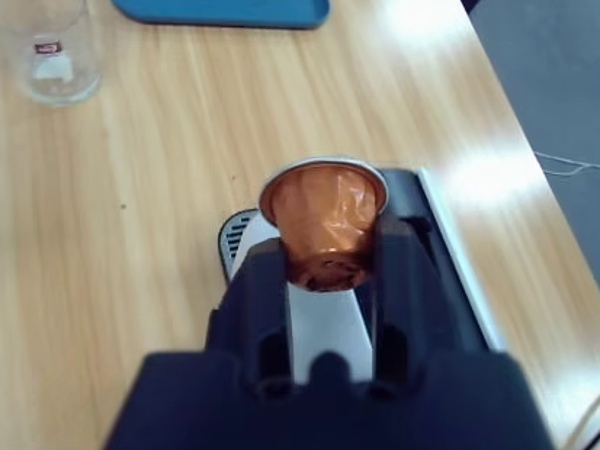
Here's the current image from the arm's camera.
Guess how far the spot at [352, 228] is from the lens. Approx. 10.8cm
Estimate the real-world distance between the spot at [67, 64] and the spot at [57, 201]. Approx. 11.0cm
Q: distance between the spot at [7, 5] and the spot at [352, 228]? Approx. 39.7cm
